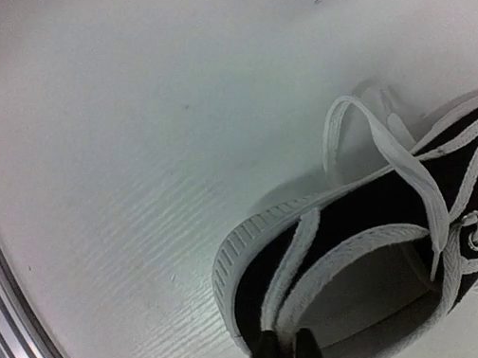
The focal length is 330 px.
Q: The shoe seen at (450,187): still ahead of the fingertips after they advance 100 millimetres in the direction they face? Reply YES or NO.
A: NO
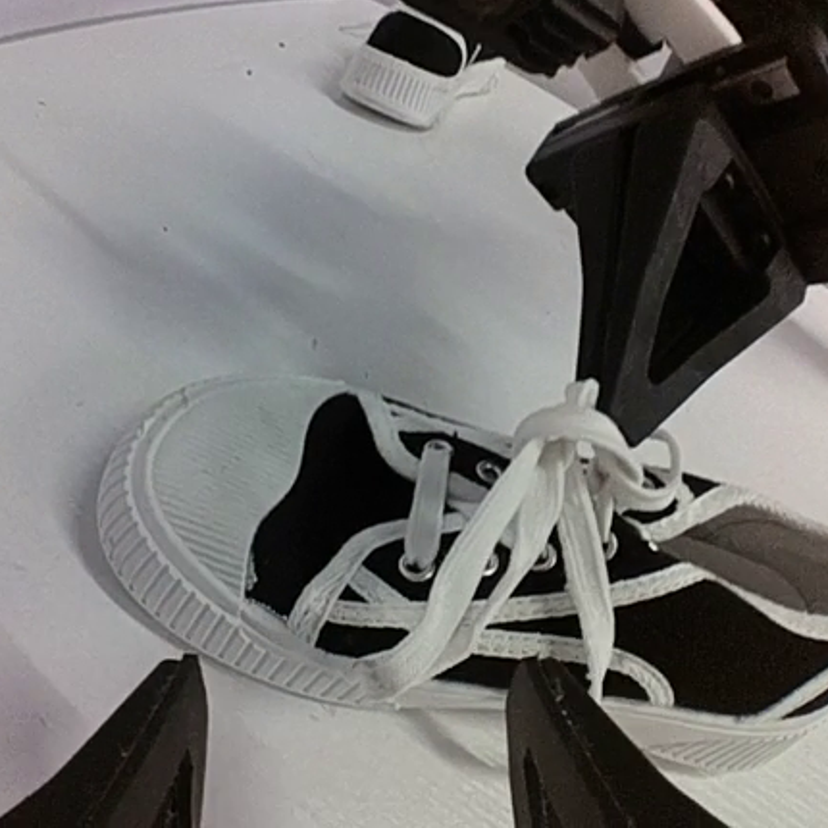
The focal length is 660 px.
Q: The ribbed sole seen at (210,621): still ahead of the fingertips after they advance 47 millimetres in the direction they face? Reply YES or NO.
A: NO
